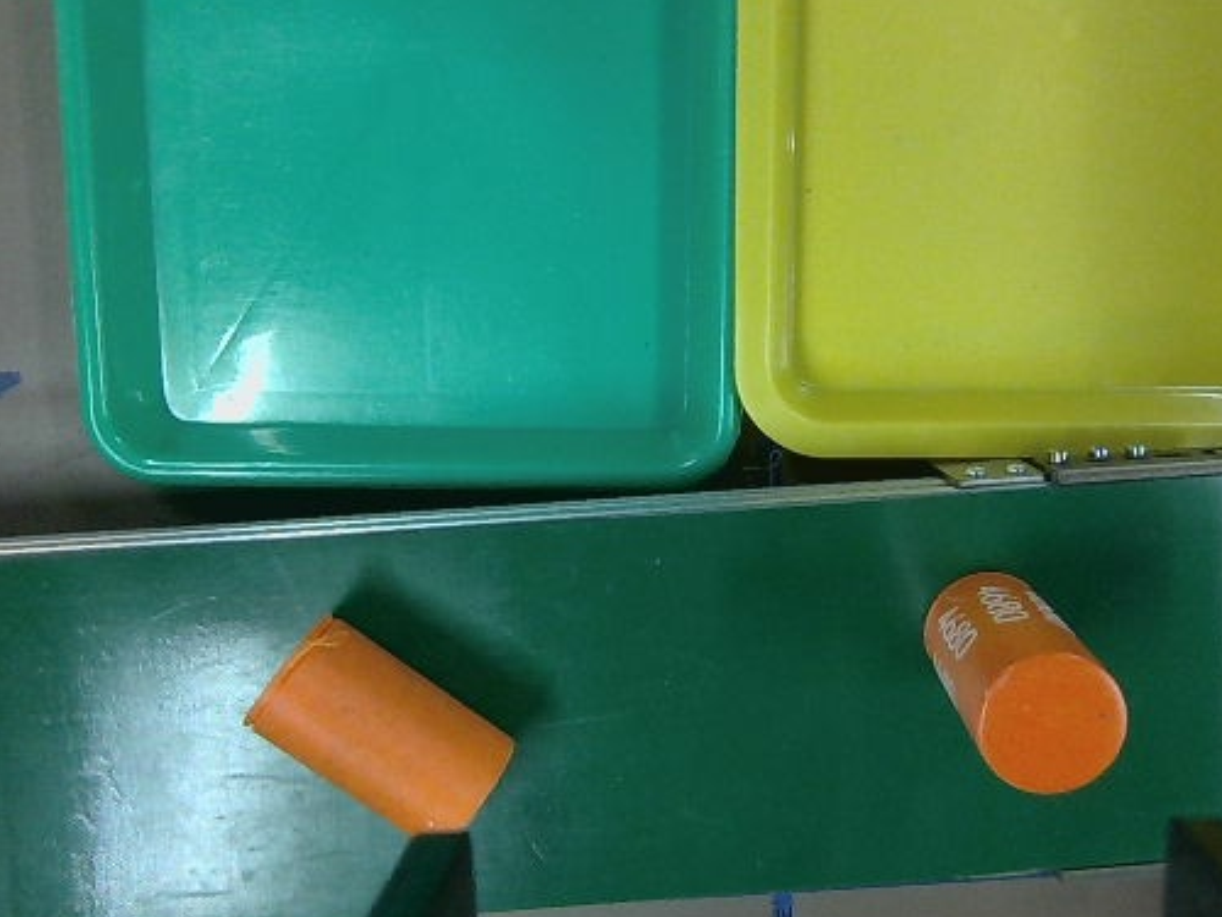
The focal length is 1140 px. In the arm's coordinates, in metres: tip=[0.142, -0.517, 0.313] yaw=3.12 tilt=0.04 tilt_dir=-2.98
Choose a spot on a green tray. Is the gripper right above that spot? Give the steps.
Green tray: at (399, 111)
Spot straight below the gripper: (739, 530)
Error right in the image ≈ -0.127 m
Error up in the image ≈ 0.157 m
Image right, in the arm's axes = (cos(yaw), sin(yaw)) = (cos(3.12), sin(3.12)) = (-1.000, 0.022)
Image up, in the arm's axes = (-sin(yaw), cos(yaw)) = (-0.022, -1.000)
Move = error right × image right + error up × image up = -0.127 × (-1.000, 0.022) + 0.157 × (-0.022, -1.000) = (0.124, -0.160) m
Goal = tip + move = (0.142, -0.517) + (0.124, -0.160) = (0.266, -0.677) m
Length of the move = √(0.124² + (-0.160)²) = 0.202 m
Lined up (within 0.02 m)? 0.202 ≥ 0.02, so no
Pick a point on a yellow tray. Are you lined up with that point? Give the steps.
Yellow tray: at (1083, 111)
Spot straight below the gripper: (739, 530)
Error right in the image ≈ 0.143 m
Error up in the image ≈ 0.155 m
Image right, in the arm's axes = (cos(yaw), sin(yaw)) = (cos(3.12), sin(3.12)) = (-1.000, 0.022)
Image up, in the arm's axes = (-sin(yaw), cos(yaw)) = (-0.022, -1.000)
Move = error right × image right + error up × image up = 0.143 × (-1.000, 0.022) + 0.155 × (-0.022, -1.000) = (-0.146, -0.152) m
Goal = tip + move = (0.142, -0.517) + (-0.146, -0.152) = (-0.004, -0.669) m
Length of the move = √((-0.146)² + (-0.152)²) = 0.211 m
Lined up (within 0.02 m)? 0.211 ≥ 0.02, so no
